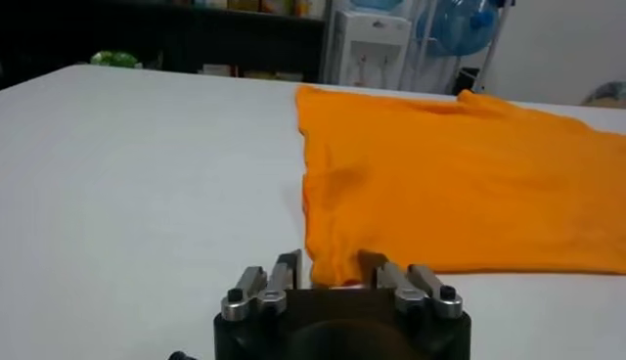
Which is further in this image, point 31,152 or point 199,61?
point 199,61

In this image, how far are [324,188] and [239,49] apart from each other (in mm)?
1660

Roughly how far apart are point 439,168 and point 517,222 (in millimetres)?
107

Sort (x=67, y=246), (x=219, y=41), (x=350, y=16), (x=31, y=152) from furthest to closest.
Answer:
(x=219, y=41), (x=350, y=16), (x=31, y=152), (x=67, y=246)

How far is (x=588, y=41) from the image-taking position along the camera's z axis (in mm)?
1901

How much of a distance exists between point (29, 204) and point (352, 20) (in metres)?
1.378

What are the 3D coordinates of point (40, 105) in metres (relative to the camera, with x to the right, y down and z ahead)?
(-0.375, -0.106, 0.433)

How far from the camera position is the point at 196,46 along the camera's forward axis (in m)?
1.705

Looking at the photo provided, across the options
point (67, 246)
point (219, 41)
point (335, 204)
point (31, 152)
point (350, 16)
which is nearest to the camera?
point (67, 246)

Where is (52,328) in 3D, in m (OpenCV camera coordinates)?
(-0.144, 0.079, 0.174)

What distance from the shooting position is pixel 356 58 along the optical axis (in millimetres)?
1472

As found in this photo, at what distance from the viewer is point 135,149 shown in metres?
0.353

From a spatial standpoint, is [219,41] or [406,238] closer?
[406,238]

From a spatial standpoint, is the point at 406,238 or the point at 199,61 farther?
the point at 199,61

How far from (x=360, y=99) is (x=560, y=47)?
2044 millimetres

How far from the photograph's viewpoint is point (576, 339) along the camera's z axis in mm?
199

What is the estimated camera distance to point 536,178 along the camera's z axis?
37.8cm

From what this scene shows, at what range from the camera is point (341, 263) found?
230 millimetres

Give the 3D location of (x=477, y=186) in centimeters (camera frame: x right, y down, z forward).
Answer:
(17.8, 0.4, 35.1)

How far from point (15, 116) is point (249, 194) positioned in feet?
1.100

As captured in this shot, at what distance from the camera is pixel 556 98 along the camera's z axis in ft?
6.795

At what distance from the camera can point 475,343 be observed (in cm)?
19.0

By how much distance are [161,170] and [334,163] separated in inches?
7.04
